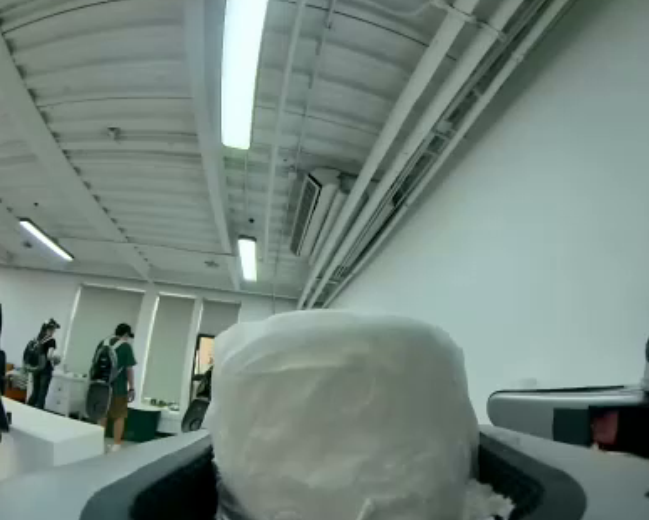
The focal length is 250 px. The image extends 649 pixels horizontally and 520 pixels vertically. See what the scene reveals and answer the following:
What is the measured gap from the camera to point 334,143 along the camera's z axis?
2.161 m

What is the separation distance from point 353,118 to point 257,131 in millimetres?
789

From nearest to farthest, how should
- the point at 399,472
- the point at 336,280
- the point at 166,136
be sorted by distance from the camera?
the point at 399,472 → the point at 166,136 → the point at 336,280

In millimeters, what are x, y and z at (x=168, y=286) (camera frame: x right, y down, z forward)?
(-3030, 414, 4561)

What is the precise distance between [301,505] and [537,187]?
1.424 m

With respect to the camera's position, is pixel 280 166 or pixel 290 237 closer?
pixel 280 166

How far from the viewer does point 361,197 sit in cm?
231.0

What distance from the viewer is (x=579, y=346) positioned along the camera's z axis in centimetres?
62.3

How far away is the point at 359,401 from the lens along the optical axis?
0.227ft

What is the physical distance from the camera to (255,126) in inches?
80.43

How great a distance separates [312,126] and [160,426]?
503.3 centimetres

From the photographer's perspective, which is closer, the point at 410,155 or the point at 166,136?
the point at 410,155

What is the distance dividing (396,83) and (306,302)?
4.039 meters

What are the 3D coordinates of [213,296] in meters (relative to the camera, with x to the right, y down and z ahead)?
(-2.196, 0.662, 4.819)

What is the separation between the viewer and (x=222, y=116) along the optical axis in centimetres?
152.2

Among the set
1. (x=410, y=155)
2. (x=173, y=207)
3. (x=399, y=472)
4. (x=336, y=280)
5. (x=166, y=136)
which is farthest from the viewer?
(x=336, y=280)

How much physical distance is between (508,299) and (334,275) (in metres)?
2.972

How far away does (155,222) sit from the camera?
10.639ft

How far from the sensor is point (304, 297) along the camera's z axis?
4625 mm

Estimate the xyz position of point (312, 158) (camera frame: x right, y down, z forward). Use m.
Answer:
(-0.112, -0.934, 2.326)

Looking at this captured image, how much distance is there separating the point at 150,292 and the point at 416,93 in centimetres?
517.8

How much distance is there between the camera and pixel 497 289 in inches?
43.87
